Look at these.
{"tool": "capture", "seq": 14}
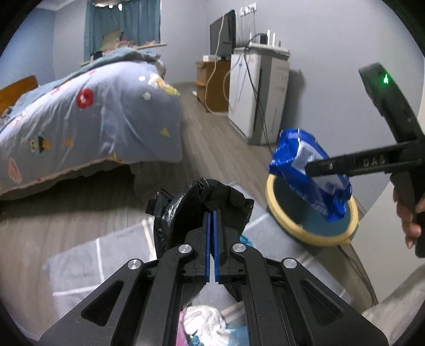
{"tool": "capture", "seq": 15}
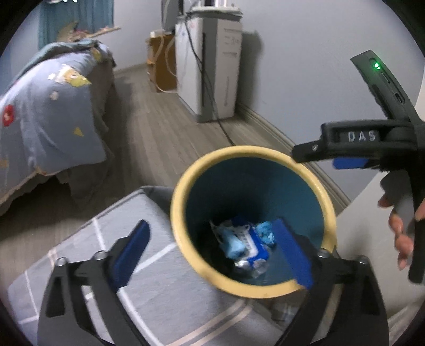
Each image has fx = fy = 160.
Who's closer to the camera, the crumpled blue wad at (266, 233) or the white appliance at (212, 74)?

crumpled blue wad

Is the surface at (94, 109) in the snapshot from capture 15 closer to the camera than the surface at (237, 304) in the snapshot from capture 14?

No

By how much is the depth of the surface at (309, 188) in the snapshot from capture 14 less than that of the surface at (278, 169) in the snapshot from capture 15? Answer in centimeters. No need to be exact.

13

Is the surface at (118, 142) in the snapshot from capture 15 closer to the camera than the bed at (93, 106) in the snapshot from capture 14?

No

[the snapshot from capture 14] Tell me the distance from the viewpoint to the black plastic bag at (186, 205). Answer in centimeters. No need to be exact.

11

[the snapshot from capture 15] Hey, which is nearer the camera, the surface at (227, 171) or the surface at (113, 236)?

surface at (113, 236)

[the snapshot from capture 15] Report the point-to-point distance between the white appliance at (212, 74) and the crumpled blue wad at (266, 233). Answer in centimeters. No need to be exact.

70

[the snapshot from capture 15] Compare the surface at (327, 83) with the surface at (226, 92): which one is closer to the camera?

surface at (327, 83)

